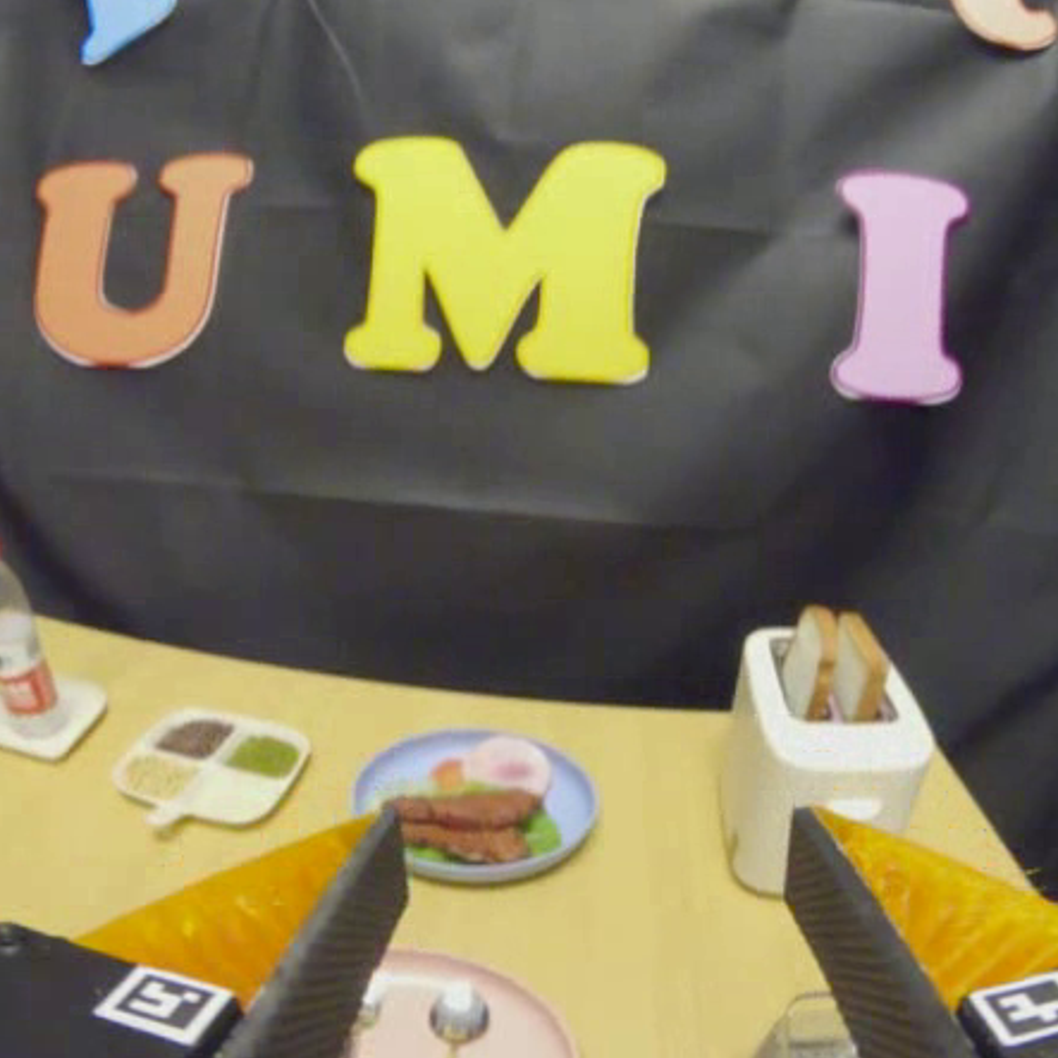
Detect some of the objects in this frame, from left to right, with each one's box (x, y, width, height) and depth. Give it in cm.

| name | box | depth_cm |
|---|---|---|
| orange foam letter | [36, 153, 217, 215] | 77.8 |
| yellow foam letter | [344, 136, 322, 249] | 82.1 |
| blue plate | [351, 728, 246, 156] | 59.6 |
| white toaster | [721, 628, 213, 265] | 48.1 |
| bread slice | [779, 604, 59, 117] | 57.3 |
| bread slice | [831, 609, 60, 115] | 55.6 |

